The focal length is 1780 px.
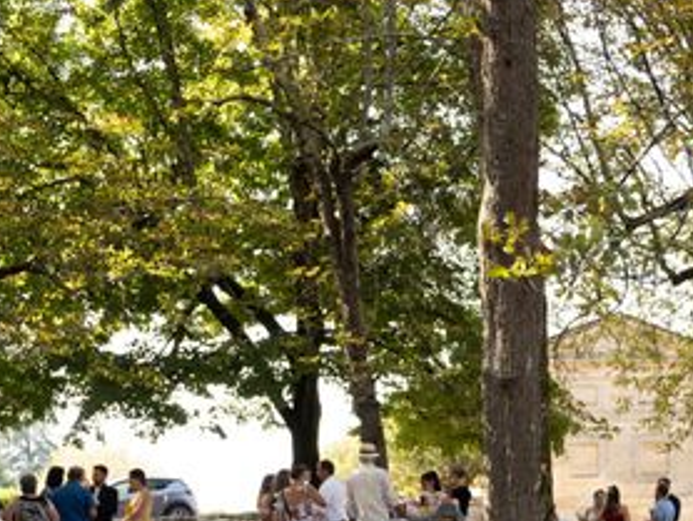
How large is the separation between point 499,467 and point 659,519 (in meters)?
9.07

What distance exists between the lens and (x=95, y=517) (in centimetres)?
2459

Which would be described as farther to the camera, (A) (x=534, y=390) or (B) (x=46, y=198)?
(B) (x=46, y=198)

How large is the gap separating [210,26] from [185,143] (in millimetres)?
3746

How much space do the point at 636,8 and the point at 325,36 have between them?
5.21m

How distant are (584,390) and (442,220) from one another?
116 ft

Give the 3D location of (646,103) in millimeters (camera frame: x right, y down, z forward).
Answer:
(3902, -2038, 23435)

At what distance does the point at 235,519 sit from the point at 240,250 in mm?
15346

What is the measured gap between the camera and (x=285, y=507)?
21211 mm

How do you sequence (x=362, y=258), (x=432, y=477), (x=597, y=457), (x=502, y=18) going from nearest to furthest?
(x=502, y=18), (x=432, y=477), (x=362, y=258), (x=597, y=457)

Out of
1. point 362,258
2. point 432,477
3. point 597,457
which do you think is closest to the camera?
point 432,477

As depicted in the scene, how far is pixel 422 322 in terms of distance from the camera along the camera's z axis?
31773 mm

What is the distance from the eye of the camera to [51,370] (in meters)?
34.3

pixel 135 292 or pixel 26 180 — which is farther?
pixel 135 292

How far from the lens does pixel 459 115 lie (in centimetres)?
2879

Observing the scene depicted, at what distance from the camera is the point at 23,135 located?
2710cm

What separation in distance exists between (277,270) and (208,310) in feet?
12.2

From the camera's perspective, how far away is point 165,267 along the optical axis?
2598 centimetres

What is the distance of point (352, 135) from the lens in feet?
91.3

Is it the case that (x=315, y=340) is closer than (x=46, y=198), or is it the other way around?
(x=46, y=198)

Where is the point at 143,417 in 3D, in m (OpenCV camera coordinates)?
(-3.98, 3.07, 34.70)

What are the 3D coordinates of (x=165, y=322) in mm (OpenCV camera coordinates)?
(-3437, 1184, 33780)

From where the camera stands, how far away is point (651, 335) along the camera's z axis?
105ft
